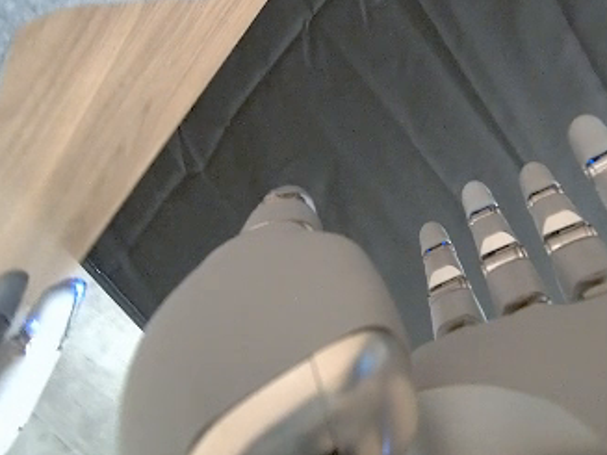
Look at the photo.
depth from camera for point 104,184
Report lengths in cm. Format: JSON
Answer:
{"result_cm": 65.1}
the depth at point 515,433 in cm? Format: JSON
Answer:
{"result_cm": 5.0}
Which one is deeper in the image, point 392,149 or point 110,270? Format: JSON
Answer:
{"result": "point 110,270"}
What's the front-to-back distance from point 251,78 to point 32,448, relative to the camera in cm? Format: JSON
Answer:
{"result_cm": 36.3}
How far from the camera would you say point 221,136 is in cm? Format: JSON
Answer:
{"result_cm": 59.6}
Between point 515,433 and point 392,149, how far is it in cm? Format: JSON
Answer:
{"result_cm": 43.3}
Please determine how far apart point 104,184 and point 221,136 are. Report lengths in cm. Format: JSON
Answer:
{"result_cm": 17.4}
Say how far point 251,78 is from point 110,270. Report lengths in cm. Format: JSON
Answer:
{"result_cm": 50.3}
